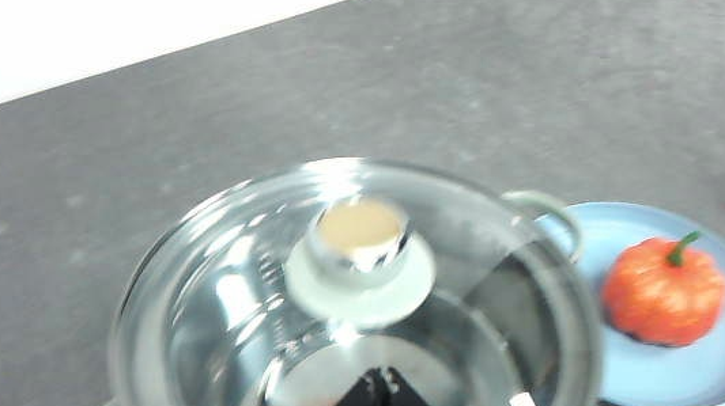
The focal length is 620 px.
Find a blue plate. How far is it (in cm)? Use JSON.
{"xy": [707, 375], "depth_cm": 44.7}
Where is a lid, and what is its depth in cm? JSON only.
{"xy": [324, 270], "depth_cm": 28.3}
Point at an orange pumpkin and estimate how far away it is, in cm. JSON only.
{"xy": [665, 291], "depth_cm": 42.6}
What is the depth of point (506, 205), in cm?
37.7
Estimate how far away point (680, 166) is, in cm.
60.4
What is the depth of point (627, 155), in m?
0.615
